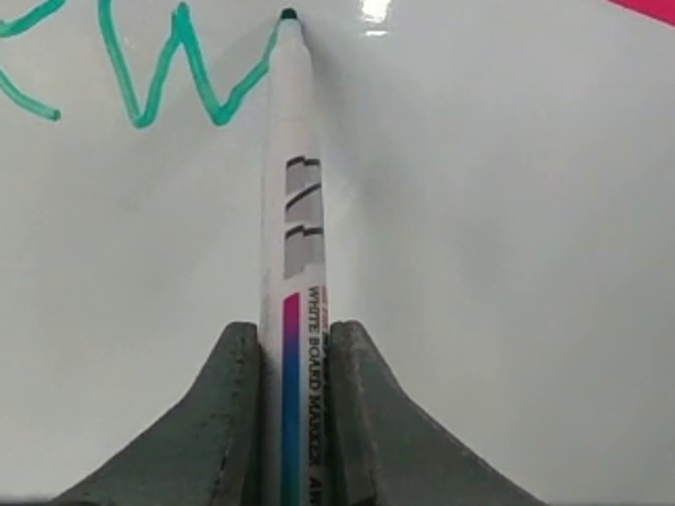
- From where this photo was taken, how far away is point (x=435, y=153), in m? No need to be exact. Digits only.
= 0.19
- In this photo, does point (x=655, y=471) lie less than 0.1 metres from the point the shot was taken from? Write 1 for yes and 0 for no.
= 0
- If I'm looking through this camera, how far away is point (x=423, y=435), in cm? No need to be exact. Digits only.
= 10
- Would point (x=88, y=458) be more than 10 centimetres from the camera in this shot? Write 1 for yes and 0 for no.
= 1
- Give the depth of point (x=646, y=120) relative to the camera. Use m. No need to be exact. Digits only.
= 0.18
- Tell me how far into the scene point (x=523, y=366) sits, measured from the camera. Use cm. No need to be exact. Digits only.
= 21
